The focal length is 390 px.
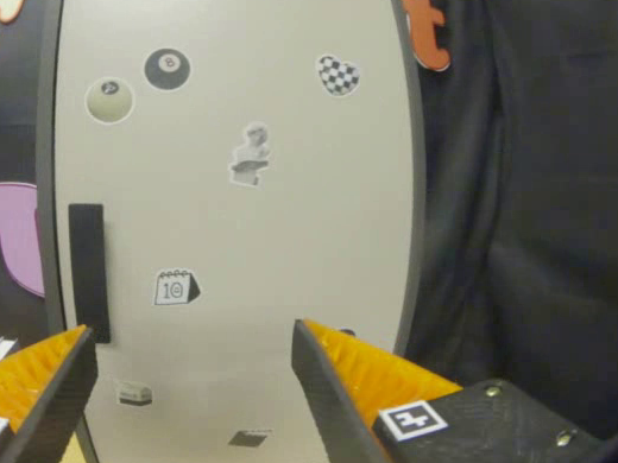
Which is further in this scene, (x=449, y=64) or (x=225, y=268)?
(x=449, y=64)

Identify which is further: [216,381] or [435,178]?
[435,178]

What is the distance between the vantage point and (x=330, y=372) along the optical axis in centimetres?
12.2

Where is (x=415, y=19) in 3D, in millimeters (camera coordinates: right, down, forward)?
(284, -532, 755)

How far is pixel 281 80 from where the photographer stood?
322 mm

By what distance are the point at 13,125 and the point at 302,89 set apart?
0.64 metres

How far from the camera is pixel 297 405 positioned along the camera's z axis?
1.294 ft

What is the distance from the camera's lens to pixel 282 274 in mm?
356

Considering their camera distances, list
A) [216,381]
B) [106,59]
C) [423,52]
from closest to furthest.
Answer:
[106,59] → [216,381] → [423,52]

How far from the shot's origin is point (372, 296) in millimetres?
393

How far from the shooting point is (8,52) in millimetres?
535

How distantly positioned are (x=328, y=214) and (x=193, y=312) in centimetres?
16.0

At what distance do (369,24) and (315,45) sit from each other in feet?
0.23

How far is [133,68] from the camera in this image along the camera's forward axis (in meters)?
0.28

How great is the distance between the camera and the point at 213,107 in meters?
0.31

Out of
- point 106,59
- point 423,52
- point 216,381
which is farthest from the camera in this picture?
point 423,52

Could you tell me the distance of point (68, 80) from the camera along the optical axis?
10.21 inches

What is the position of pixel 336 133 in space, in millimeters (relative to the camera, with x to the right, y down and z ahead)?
(28, -101, 348)

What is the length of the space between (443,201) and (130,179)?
2.440 ft

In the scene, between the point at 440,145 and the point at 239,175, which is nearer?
the point at 239,175

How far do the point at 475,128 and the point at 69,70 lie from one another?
858 millimetres

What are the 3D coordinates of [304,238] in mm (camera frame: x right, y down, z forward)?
(-3, 7, 356)

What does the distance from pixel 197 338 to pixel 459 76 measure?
2.857 feet
